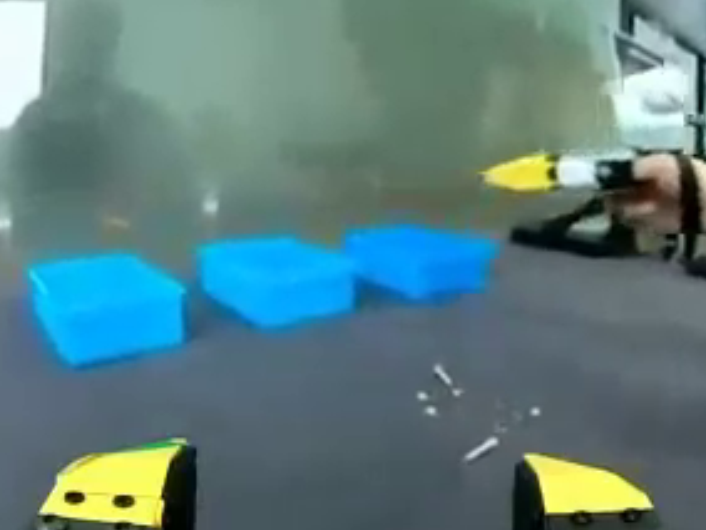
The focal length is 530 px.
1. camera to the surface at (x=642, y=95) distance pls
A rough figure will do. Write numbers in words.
Thirty-nine centimetres.
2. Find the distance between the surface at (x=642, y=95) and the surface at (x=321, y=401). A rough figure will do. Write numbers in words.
Thirty-six centimetres.
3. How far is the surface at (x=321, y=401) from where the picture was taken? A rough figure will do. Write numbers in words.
Thirty-six centimetres.
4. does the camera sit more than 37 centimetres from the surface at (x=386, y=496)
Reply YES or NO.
NO.
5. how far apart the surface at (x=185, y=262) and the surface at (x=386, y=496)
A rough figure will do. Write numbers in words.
Fifty-five centimetres.
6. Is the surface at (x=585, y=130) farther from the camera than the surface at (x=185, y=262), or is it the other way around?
The surface at (x=585, y=130).
